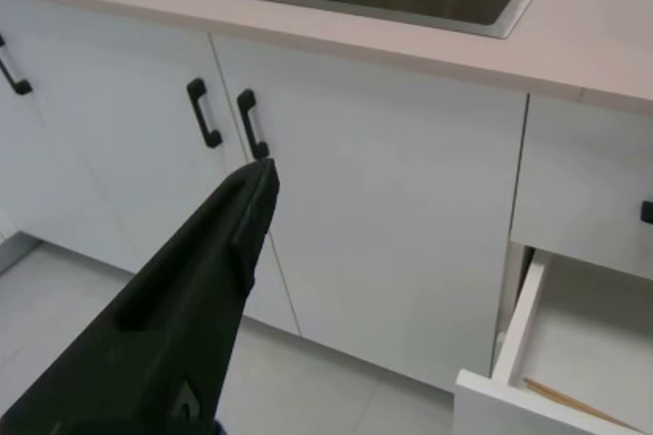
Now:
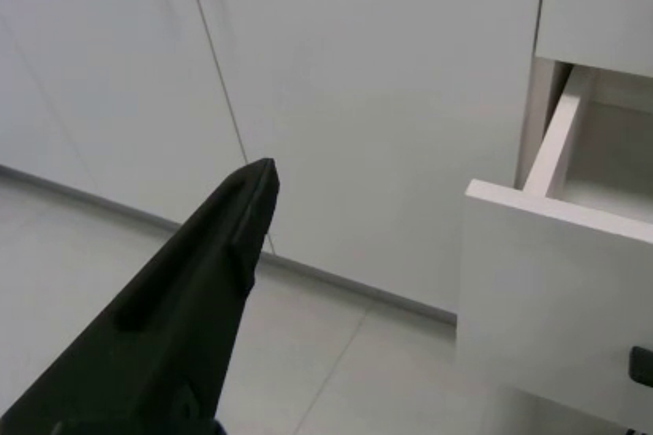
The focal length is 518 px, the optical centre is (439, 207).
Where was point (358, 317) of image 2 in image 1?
[369, 385]
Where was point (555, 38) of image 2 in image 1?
[525, 230]
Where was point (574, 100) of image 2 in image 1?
[540, 272]
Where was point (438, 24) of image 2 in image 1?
[439, 212]
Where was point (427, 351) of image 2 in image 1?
[427, 417]
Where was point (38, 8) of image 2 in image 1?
[113, 152]
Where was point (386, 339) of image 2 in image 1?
[393, 406]
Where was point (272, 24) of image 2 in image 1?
[309, 192]
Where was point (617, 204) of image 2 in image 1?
[577, 329]
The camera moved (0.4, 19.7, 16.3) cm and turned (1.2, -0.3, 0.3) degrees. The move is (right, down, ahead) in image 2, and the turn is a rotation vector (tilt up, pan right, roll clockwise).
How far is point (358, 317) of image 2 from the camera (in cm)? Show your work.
In image 1: (369, 385)
Lens distortion: small
Corrected for the turn = (369, 385) rotated by (-1.2, 0.3, -0.3) degrees = (372, 397)
Shift in y = 397 - 317 = 80 px
Pixels from centre = 397 - 207 = 190 px
Depth = (focal length * move down - pixels from centre * move ahead) / shift = (518 * 19.7 - 190 * 16.3) / 80 = (10204.6 - 3097) / 80 = 7107.6 / 80 = 88.8 cm
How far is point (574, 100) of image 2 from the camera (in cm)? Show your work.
In image 1: (540, 272)
Lens distortion: small
Corrected for the turn = (540, 272) rotated by (-1.2, 0.3, -0.3) degrees = (543, 283)
Shift in y = 283 - 100 = 183 px
Pixels from centre = 283 - 207 = 76 px
Depth = (focal length * move down - pixels from centre * move ahead) / shift = (518 * 19.7 - 76 * 16.3) / 183 = (10204.6 - 1238.8) / 183 = 8965.8 / 183 = 49.0 cm
